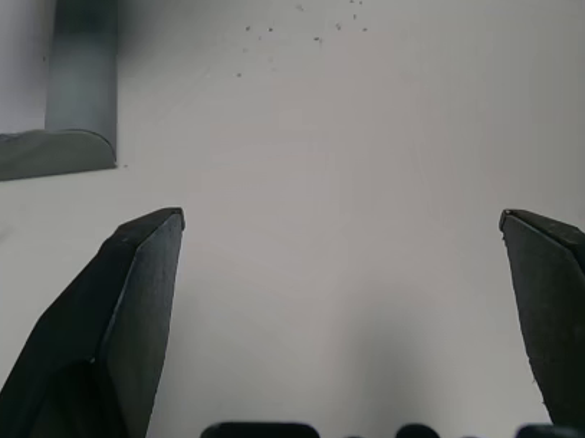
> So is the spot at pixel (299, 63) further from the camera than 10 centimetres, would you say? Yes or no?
yes
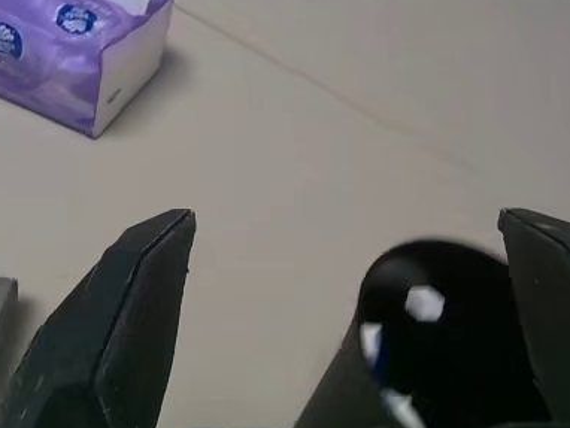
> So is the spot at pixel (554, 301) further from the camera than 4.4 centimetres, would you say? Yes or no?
yes
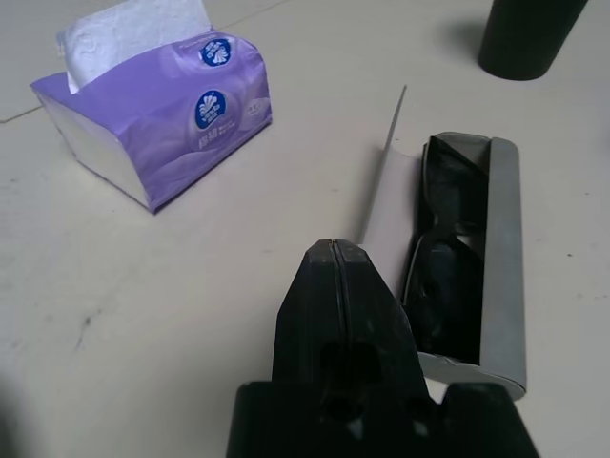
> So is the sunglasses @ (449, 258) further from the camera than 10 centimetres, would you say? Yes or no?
yes
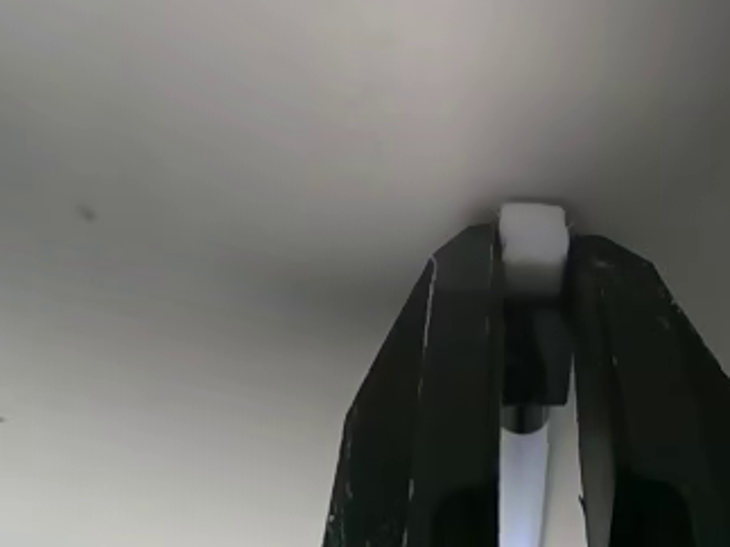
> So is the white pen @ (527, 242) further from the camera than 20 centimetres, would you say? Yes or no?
no
